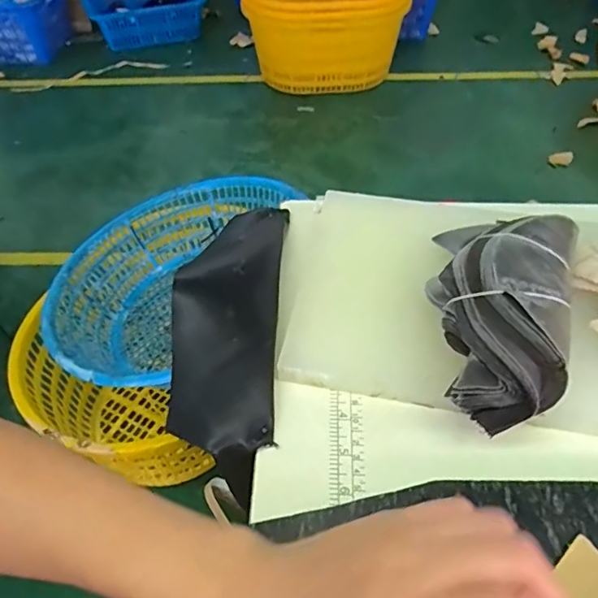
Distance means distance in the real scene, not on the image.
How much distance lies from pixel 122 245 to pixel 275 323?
89.4 cm

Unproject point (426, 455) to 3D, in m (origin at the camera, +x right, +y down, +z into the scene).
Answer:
(0.082, 0.101, 0.340)

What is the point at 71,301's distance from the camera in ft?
3.497

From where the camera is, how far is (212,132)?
6.473 feet

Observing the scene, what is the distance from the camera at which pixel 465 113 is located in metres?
1.951

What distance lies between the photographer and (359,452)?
34.4 cm

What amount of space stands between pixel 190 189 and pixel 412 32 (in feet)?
5.456

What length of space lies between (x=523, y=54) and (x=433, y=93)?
19.38 inches

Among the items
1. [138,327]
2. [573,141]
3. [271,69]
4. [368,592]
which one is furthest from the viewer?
[271,69]

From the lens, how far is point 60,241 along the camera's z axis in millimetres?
1637

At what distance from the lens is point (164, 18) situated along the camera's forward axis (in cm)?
234.0

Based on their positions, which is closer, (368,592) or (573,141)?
(368,592)

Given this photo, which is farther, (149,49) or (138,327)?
(149,49)

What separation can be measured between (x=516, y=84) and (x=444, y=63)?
0.347 metres

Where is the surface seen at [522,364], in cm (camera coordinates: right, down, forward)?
(13.3, 3.9, 31.2)

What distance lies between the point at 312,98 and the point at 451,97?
0.537 m

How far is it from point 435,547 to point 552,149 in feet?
6.243

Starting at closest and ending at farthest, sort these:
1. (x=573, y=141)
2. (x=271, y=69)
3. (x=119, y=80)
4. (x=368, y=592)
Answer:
(x=368, y=592) < (x=573, y=141) < (x=271, y=69) < (x=119, y=80)

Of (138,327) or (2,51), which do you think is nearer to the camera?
(138,327)

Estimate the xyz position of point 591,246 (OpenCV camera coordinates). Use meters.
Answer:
(0.227, -0.041, 0.407)

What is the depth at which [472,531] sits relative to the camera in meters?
0.196

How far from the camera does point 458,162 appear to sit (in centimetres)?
185.6

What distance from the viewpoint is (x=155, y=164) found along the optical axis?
1.792m
